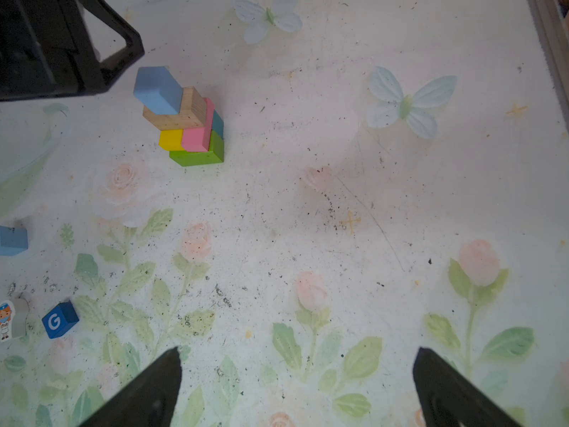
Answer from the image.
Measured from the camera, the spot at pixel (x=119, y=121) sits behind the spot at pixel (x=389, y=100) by 3.2 in.
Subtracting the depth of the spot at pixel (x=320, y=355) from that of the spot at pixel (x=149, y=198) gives 3.5 in.
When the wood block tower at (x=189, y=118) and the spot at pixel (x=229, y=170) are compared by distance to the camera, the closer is the wood block tower at (x=189, y=118).
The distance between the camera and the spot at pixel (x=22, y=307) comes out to 13.4 in.
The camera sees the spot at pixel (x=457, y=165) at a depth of 10.7 in.
